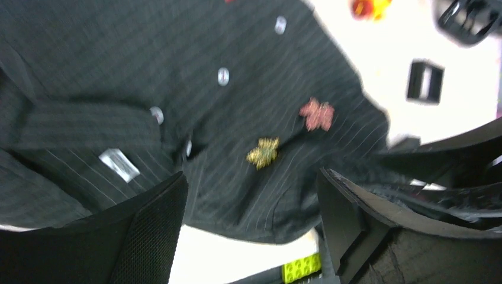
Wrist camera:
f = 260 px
can you tell me if the brooch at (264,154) is down or up from the white button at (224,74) in the picture?
Answer:
Down.
Does steering the gripper right carry it toward the brooch? (yes/no)
Answer:
Yes.
Would translating the gripper in the image's +x direction increase its horizontal distance from the white button? (yes/no)
Answer:
Yes.
